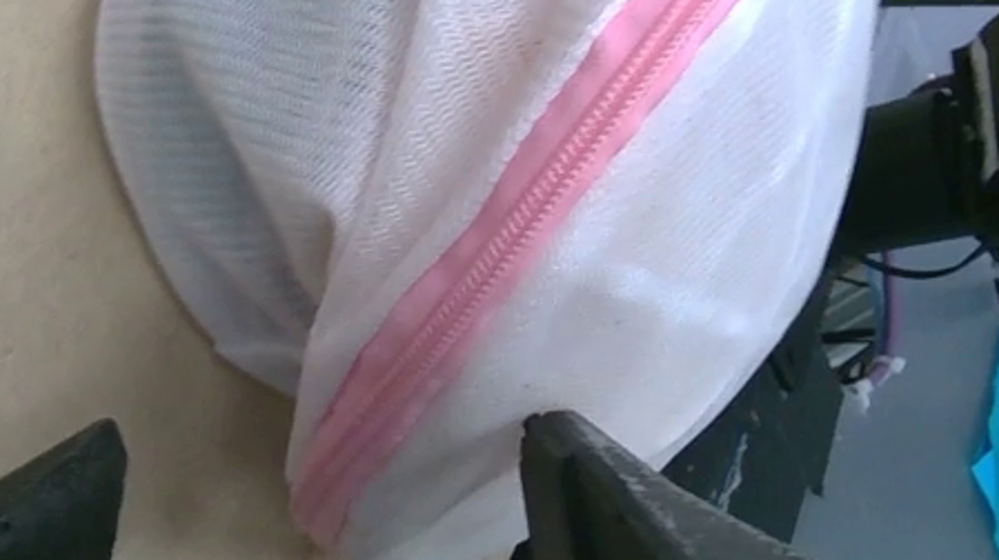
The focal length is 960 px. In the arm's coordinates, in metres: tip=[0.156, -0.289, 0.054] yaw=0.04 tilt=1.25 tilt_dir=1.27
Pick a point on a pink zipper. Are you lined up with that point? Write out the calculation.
Pink zipper: pixel (659, 30)
Where the gripper would land if lowered vertically: (338, 434)
Error right in the picture ≈ -0.006 m (as if seen from straight overhead; perspective puts the point's pixel right of the landing spot)
Error up in the picture ≈ 0.041 m
Picture right, in the arm's axes = (cos(yaw), sin(yaw)) = (cos(0.04), sin(0.04)) = (0.999, 0.040)
Picture up, in the arm's axes = (-sin(yaw), cos(yaw)) = (-0.040, 0.999)
Move = error right * picture right + error up * picture up = -0.006 * (0.999, 0.040) + 0.041 * (-0.040, 0.999) = (-0.008, 0.041) m
Goal = tip + move = (0.156, -0.289) + (-0.008, 0.041) = (0.148, -0.248) m
Length of the move = sqrt((-0.008)^2 + 0.041^2) = 0.042 m
Lined up (within 0.02 m)? 0.042 >= 0.02, so no
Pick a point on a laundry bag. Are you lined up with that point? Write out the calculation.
Laundry bag: pixel (488, 18)
Where the gripper would land if lowered vertically: (338, 434)
Error right in the picture ≈ -0.014 m (as if seen from straight overhead; perspective puts the point's pixel right of the landing spot)
Error up in the picture ≈ 0.049 m
Picture right, in the arm's axes = (cos(yaw), sin(yaw)) = (cos(0.04), sin(0.04)) = (0.999, 0.040)
Picture up, in the arm's axes = (-sin(yaw), cos(yaw)) = (-0.040, 0.999)
Move = error right * picture right + error up * picture up = -0.014 * (0.999, 0.040) + 0.049 * (-0.040, 0.999) = (-0.016, 0.048) m
Goal = tip + move = (0.156, -0.289) + (-0.016, 0.048) = (0.140, -0.241) m
Length of the move = sqrt((-0.016)^2 + 0.048^2) = 0.051 m
Lined up (within 0.02 m)? 0.051 >= 0.02, so no
